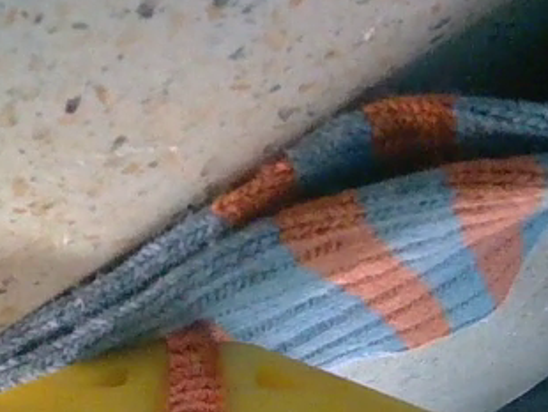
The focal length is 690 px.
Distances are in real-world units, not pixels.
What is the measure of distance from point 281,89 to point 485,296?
0.07 meters

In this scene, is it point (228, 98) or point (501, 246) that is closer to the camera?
point (228, 98)

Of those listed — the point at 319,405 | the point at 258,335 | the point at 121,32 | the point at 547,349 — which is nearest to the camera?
the point at 121,32

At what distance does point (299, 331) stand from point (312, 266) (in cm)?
2.1

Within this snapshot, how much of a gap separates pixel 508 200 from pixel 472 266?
0.03m

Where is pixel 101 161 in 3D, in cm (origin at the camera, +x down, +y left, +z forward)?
(-0.4, 1.7, 6.7)

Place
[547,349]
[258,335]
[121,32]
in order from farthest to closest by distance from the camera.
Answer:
1. [547,349]
2. [258,335]
3. [121,32]

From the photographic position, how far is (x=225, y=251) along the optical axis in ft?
0.28

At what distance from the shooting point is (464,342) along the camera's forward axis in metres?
0.28

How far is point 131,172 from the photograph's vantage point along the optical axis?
2.81 inches

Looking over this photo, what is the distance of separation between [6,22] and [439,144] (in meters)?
0.06

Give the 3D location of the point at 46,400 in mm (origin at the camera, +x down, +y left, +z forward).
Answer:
(20, 24, 73)

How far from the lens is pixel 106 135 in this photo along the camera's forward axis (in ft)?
0.21

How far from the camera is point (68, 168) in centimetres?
6.5

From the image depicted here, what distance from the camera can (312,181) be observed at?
0.290ft

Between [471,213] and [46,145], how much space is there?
57 mm

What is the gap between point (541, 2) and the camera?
0.09 m

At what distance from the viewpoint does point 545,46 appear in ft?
0.33

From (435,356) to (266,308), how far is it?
0.19m

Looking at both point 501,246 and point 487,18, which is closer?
point 487,18

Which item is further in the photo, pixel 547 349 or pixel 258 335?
pixel 547 349

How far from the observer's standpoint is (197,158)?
0.08 metres

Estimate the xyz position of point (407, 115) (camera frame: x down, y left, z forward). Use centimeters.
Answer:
(-1.1, -1.6, 8.6)
